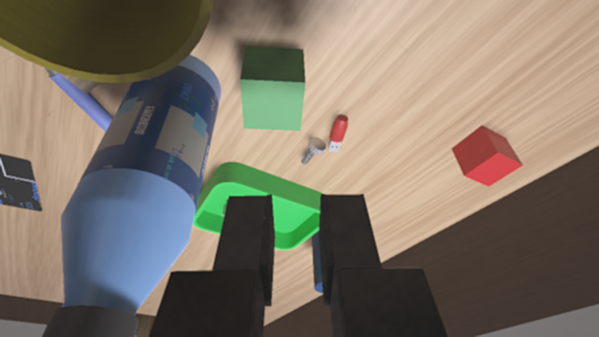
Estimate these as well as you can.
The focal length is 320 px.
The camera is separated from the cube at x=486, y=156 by 24.6 cm.
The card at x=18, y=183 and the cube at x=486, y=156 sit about 40.6 cm from each other.
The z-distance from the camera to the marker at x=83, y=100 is 21.9 cm.
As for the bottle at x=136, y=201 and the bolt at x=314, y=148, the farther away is the bolt.
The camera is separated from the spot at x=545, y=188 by 181.1 cm.
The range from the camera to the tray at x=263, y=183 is 28.7 cm.
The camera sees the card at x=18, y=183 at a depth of 30.0 cm.
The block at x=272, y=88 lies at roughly 18.4 cm from the camera.
